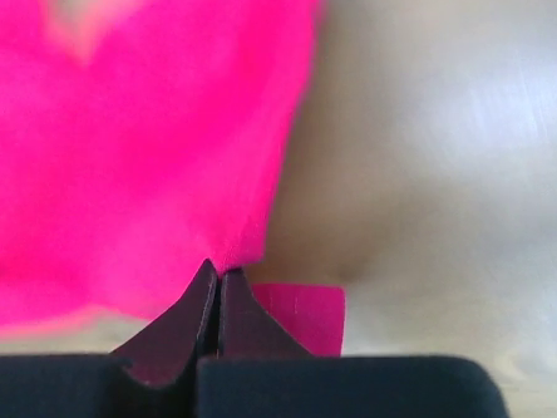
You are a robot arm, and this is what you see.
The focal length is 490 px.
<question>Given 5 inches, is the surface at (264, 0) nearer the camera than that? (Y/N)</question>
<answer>N</answer>
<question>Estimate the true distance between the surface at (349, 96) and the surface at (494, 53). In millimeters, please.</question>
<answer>71</answer>
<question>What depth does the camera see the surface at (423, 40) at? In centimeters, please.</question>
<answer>25.2</answer>
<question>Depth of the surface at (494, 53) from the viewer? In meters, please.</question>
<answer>0.243</answer>
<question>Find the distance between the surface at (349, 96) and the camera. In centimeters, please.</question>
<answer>26.3</answer>
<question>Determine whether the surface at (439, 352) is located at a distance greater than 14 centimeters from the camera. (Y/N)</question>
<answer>Y</answer>
